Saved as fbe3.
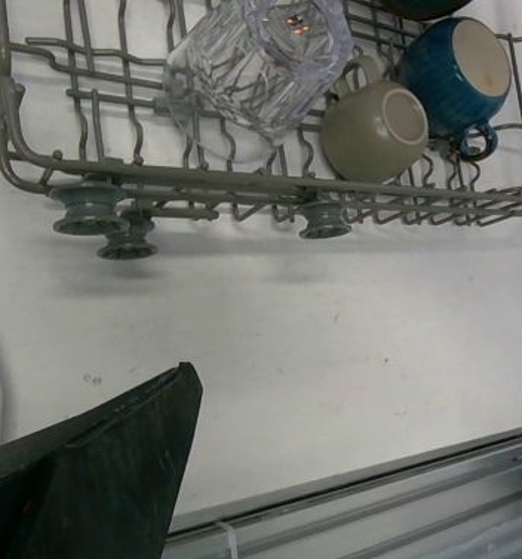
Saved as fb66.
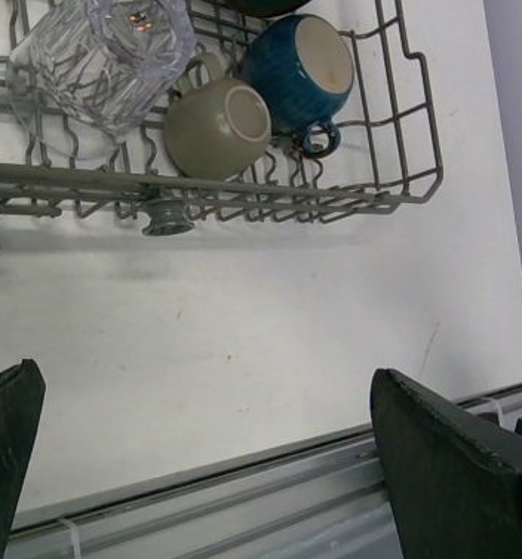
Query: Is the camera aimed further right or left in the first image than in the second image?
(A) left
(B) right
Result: A
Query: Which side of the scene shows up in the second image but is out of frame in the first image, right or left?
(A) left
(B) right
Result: B
